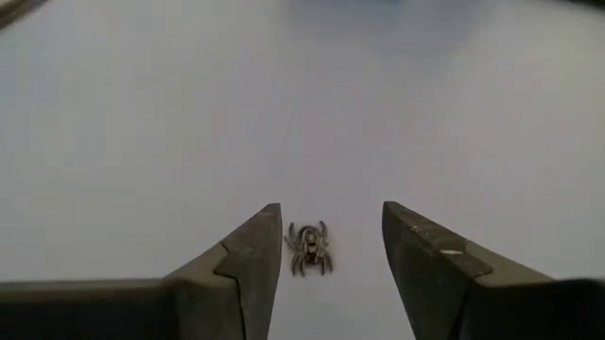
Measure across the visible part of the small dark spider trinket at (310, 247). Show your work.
Real size ≈ 1.9 cm
Endpoints: (294, 250), (327, 245)
Size in pixels = √((327 − 294)² + (250 − 245)²) = 33 px
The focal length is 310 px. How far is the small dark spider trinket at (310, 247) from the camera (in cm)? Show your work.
Distance from the camera = focal length × real size / size in pixels = 310 × 1.9 / 33 = 17.8 cm
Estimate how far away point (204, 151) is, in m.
0.201
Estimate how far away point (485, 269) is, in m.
0.061
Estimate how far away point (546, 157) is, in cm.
22.6
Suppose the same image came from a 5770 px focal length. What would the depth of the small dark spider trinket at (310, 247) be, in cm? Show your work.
Distance from the camera = focal length × real size / size in pixels = 5770 × 1.9 / 33 = 332.2 cm
